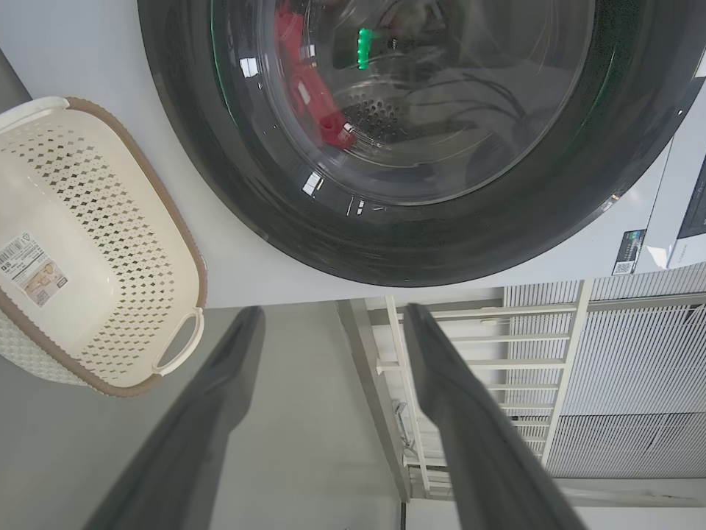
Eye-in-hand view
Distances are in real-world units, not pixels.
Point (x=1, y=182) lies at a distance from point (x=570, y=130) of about 63.5 cm.
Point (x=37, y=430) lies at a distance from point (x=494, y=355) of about 186.0 cm.
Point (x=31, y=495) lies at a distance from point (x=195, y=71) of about 51.5 cm.
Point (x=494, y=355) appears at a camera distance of 185.3 cm.
